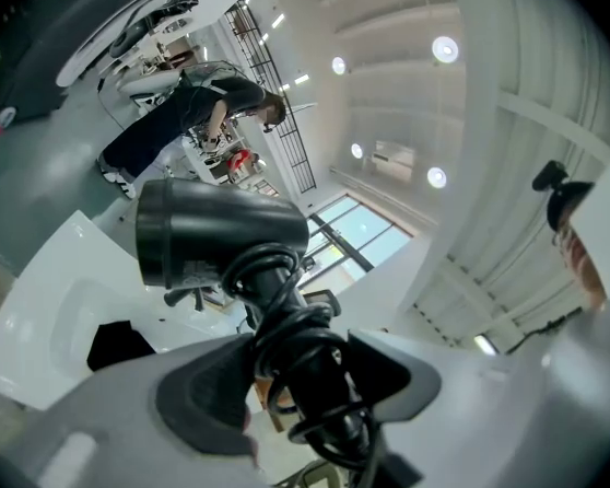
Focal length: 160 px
range to point (x=265, y=202): 0.13 m
viewer distance to point (x=422, y=182): 4.58 m
point (x=343, y=316)-to-point (x=278, y=171) depth gap: 2.24 m
sensor-to-point (x=259, y=136) distance: 5.15 m
point (x=390, y=293) z distance from camera: 3.86 m
